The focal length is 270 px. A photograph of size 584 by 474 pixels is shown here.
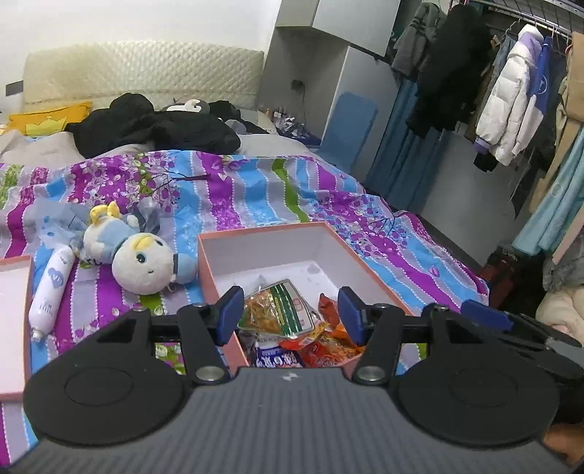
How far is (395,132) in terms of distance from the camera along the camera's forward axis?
235.4cm

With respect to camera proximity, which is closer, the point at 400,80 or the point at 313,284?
the point at 313,284

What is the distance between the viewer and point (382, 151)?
98.04 inches

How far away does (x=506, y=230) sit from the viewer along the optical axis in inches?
67.15

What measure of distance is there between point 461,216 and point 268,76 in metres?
2.028

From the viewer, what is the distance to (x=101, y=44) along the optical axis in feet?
3.769

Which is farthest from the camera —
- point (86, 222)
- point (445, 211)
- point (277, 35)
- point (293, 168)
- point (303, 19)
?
point (445, 211)

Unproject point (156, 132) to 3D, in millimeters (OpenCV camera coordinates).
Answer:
(-476, -343, 836)

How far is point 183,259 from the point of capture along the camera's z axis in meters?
0.520

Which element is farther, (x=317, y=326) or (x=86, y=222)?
(x=86, y=222)

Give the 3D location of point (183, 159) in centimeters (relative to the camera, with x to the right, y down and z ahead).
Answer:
(-33.1, -21.3, 77.0)

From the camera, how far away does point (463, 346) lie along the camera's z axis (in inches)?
2.52

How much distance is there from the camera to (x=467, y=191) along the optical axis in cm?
198.1

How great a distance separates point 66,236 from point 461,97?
1.781 m

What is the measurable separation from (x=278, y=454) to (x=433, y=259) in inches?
36.35

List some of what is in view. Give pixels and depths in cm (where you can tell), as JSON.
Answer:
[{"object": "lid", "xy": [11, 321]}, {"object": "pink box", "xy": [256, 235], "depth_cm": 59.5}, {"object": "snacks", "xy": [288, 321], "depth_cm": 45.6}, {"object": "plush toy", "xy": [142, 263], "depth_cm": 45.5}, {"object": "bed", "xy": [256, 190], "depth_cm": 86.6}, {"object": "white tube", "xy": [49, 292]}]

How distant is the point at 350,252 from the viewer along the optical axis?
1.946 feet

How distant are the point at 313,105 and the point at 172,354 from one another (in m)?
2.130
